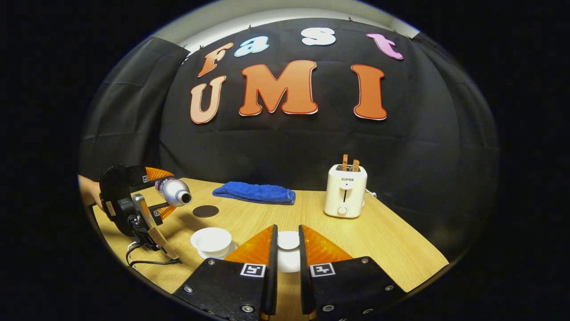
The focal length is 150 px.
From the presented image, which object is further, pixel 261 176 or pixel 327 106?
pixel 261 176

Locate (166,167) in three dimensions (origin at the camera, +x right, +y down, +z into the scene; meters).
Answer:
(-0.953, 0.028, 0.838)

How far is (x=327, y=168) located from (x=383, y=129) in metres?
0.309

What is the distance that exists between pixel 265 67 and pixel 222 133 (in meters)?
0.450

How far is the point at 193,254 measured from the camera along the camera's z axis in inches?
7.90

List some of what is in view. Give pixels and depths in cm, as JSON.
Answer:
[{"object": "folded blue towel", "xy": [253, 192], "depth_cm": 58.1}, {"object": "dark round coaster", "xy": [205, 210], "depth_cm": 43.2}, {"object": "open white teacup", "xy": [212, 239], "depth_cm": 21.5}, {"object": "wooden table", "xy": [392, 240], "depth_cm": 22.6}, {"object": "cream toaster", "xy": [345, 190], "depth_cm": 37.2}, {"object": "white teacup lid", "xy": [288, 243], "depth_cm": 11.1}]

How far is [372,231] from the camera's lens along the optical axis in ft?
0.957

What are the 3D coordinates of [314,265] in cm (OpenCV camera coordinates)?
(1.8, 7.4, 6.8)

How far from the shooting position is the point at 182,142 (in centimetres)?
75.7

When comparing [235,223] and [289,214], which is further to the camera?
[289,214]

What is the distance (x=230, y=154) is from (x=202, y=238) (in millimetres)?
547

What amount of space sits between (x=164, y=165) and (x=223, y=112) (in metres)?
0.763

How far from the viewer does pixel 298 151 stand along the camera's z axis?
1.992ft

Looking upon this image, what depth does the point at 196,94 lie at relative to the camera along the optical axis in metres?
0.681

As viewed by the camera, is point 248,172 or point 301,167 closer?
point 301,167

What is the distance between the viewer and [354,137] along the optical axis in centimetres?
51.7

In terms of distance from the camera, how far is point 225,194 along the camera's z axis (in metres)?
0.588

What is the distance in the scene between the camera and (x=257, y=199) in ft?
1.796
